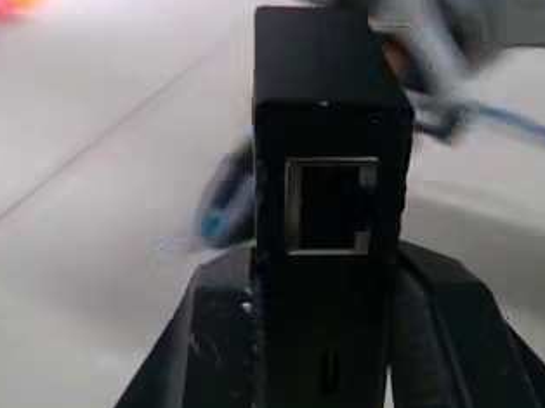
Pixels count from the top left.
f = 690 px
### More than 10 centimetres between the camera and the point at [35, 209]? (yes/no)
yes

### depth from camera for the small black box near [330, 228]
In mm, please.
Approximately 89 millimetres.

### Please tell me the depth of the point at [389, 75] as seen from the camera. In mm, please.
96 millimetres or so.

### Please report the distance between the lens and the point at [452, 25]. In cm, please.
Somewhere near 26.2 centimetres.

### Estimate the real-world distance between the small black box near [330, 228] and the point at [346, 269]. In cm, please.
roughly 0.6 centimetres

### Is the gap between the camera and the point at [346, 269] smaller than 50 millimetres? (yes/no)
no

